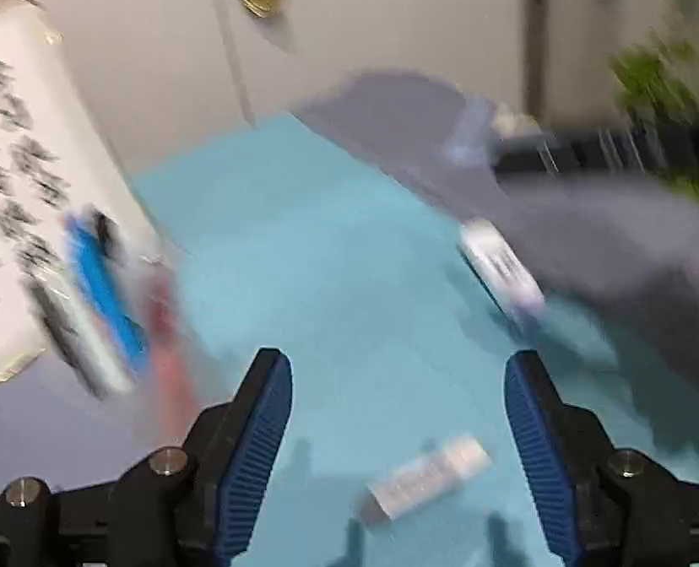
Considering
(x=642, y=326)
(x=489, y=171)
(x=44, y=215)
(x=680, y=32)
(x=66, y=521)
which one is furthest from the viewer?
(x=680, y=32)

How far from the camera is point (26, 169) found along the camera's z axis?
32.5cm

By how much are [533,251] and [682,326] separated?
112mm

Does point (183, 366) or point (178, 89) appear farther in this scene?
point (178, 89)

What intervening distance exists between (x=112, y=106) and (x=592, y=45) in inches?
32.94

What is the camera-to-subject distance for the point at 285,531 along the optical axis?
22.6cm

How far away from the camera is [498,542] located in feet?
0.666

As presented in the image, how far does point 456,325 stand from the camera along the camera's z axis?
29.9 cm

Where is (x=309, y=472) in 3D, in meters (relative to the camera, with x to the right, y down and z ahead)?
(-0.021, 0.095, 0.248)

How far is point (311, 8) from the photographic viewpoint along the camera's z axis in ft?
2.181

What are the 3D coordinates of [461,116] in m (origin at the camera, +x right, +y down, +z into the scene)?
(0.108, -0.163, 0.479)

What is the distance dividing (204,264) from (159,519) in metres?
0.327

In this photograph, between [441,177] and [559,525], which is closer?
[559,525]

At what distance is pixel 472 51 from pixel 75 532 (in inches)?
36.57

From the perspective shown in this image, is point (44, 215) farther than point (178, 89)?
No

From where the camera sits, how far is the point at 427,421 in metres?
0.257

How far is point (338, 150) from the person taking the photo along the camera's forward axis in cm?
46.6

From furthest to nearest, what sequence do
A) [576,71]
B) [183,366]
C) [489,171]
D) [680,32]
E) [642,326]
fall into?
[576,71]
[680,32]
[489,171]
[642,326]
[183,366]

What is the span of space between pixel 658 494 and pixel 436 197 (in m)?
0.343

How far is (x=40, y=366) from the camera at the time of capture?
32.8cm

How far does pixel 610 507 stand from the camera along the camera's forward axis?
6.7cm

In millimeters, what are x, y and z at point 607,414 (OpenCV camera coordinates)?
(129, 70, 235)

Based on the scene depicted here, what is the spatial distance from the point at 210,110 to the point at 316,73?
0.170 m
